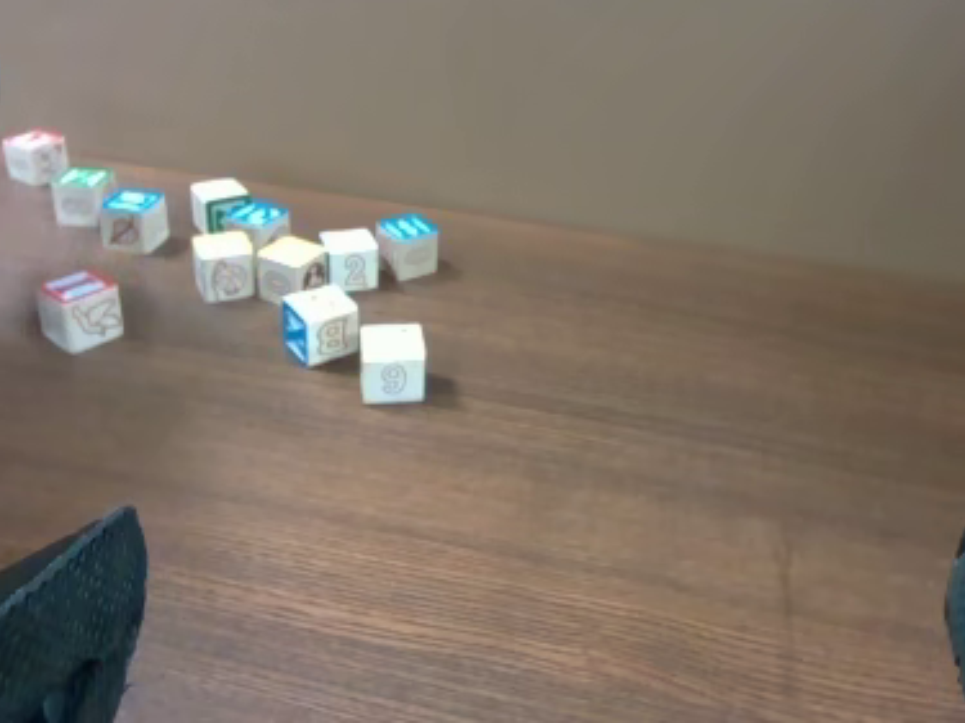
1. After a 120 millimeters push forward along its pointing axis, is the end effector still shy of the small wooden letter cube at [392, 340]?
Yes
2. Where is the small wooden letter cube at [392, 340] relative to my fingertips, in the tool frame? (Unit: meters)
0.079 meters to the left, then 0.140 meters down, then 0.290 meters forward.
